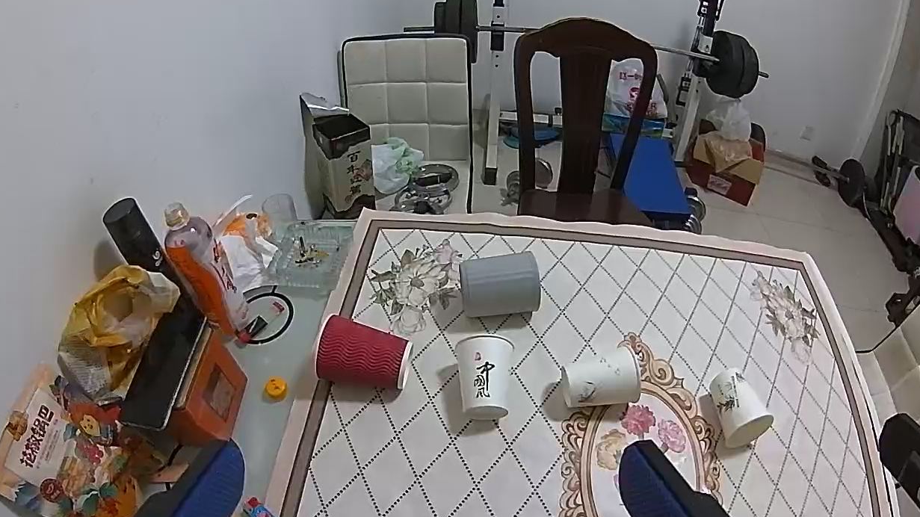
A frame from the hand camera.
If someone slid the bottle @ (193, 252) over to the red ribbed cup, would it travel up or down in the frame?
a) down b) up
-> a)
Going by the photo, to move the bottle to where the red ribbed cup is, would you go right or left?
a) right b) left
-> a)
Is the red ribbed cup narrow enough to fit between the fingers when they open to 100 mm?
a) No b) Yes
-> b)
